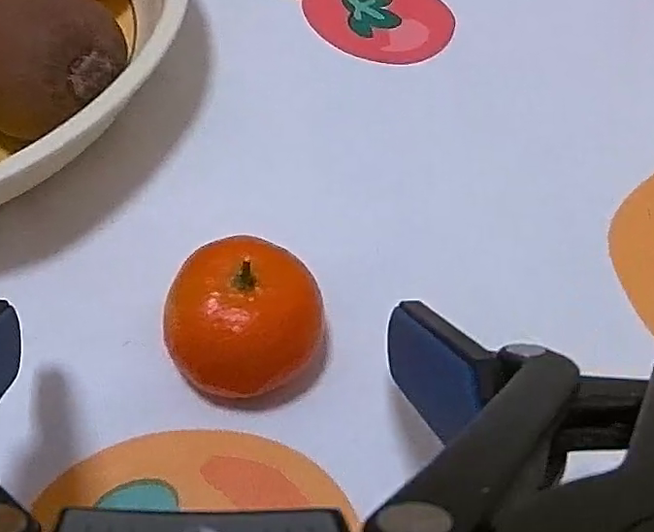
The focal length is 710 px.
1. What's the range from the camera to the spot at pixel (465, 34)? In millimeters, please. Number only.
269
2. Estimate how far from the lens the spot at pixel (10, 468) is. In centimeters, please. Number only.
16.0
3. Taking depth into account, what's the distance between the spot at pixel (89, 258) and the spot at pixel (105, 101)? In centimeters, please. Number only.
4.5
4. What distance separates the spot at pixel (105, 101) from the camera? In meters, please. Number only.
0.182
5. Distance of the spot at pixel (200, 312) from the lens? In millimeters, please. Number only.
163
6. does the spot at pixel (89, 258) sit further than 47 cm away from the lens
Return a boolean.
false
